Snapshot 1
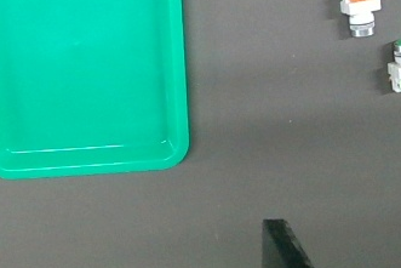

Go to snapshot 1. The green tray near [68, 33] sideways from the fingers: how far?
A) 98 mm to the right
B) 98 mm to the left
B)

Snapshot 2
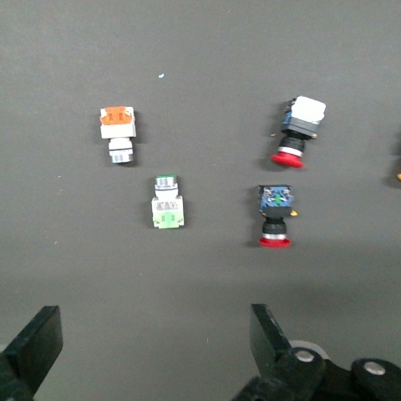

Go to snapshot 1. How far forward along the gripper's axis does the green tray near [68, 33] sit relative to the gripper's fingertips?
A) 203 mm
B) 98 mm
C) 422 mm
C)

